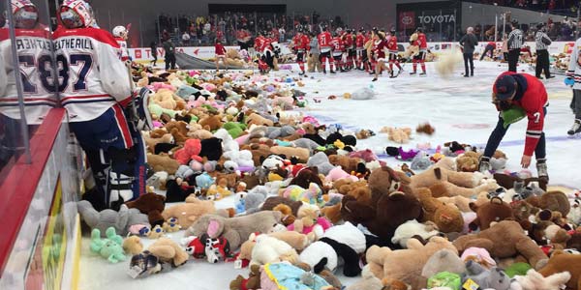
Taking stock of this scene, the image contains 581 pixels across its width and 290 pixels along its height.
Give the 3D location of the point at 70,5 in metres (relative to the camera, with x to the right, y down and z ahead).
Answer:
(-1.44, -0.92, 3.64)

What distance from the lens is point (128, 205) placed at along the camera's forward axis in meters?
3.76

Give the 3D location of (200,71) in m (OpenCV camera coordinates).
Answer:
(-2.98, -2.46, 18.48)

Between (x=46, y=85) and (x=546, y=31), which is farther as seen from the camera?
(x=546, y=31)

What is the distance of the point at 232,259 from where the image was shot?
10.4ft

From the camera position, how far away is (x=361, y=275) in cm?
292

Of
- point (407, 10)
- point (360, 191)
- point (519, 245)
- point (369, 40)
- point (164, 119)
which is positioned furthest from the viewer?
point (407, 10)

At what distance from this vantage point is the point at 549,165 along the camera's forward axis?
5250mm

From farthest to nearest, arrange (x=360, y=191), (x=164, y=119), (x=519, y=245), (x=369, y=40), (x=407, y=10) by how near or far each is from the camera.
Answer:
1. (x=407, y=10)
2. (x=369, y=40)
3. (x=164, y=119)
4. (x=360, y=191)
5. (x=519, y=245)

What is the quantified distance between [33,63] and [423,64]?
597 inches

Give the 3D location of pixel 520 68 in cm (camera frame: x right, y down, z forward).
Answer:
(739, -247, 1786)

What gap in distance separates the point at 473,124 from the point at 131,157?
5395mm

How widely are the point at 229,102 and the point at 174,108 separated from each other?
122 centimetres

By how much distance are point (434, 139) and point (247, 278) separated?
4437mm

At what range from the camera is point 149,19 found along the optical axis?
27.4 meters

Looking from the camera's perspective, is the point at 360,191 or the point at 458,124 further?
the point at 458,124

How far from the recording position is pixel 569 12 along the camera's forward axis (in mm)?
22109

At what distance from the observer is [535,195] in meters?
3.69

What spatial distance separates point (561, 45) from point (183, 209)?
2020cm

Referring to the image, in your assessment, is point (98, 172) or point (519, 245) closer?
point (519, 245)

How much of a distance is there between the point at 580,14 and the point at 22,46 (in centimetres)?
1761

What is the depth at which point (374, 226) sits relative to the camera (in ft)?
10.5

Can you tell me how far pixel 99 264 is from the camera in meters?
3.11
